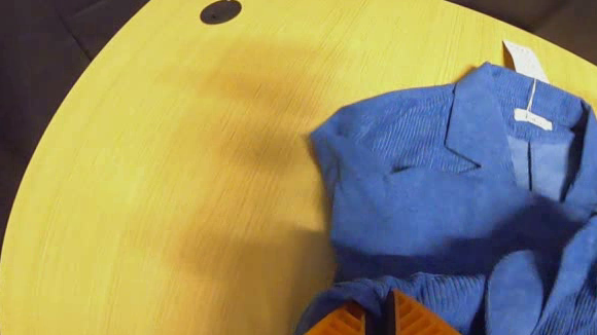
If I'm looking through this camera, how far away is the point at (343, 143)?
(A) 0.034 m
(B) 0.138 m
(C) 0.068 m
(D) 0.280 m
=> D
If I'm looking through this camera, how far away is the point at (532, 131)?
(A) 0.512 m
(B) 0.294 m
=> B
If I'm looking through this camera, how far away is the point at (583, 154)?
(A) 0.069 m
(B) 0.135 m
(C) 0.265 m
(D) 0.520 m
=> C
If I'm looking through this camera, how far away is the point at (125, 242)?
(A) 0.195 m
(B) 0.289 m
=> B
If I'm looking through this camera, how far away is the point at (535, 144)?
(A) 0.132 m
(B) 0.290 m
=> B
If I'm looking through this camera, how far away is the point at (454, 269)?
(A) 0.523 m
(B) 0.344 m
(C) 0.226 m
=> C
